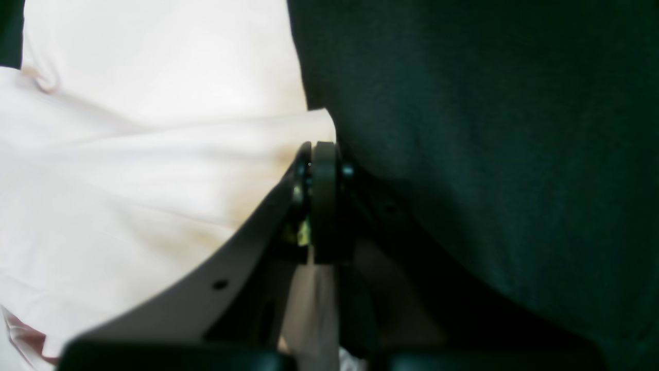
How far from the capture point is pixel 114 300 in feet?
0.497

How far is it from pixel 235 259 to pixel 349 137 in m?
0.105

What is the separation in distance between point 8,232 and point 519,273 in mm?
284

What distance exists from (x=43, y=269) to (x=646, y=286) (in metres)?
0.332

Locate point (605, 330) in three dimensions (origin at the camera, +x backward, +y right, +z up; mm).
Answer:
(-157, 156, -82)

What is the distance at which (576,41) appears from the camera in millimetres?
136

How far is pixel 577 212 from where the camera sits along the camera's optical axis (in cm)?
14.9

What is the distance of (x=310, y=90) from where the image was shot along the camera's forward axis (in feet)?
0.498

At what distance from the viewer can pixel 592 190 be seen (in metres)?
0.146

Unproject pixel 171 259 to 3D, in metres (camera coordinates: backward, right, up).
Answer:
(-0.149, -0.084, -0.039)

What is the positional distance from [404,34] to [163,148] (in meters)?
0.136

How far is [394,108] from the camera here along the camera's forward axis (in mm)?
149

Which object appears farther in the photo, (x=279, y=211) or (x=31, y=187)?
(x=31, y=187)

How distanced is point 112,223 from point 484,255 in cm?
20.3

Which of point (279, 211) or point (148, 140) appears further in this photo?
point (148, 140)

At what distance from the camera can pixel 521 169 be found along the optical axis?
14.8 centimetres

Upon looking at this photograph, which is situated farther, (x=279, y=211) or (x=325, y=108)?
(x=325, y=108)

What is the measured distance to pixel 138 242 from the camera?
0.492 feet

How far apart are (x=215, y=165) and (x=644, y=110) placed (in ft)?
0.711

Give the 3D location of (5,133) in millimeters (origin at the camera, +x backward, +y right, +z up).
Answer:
(-149, -175, 28)

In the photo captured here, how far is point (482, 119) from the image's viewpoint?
5.75 inches
